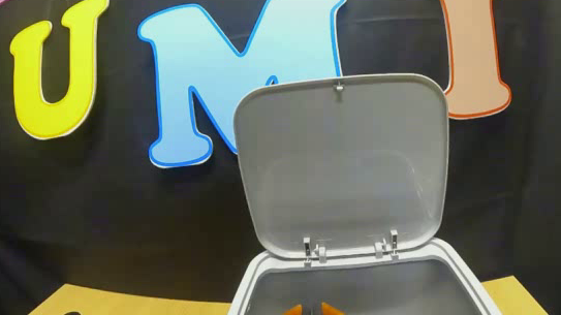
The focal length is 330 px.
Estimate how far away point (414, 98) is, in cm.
27.3
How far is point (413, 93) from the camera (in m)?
0.271
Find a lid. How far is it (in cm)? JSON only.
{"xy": [341, 138], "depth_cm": 29.3}
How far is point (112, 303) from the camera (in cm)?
61.7
